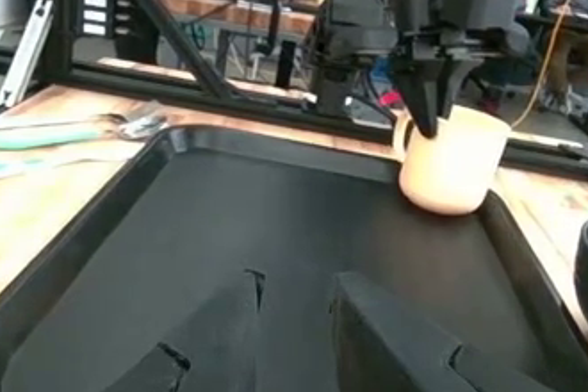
Operator: how far forward must the claw go to be level with the tray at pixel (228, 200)
Robot: About 40.0 cm, forward only.
Operator: How far left or right should I steer the arm to line up with the tray?
Robot: 3.4 cm left to line up with the tray.
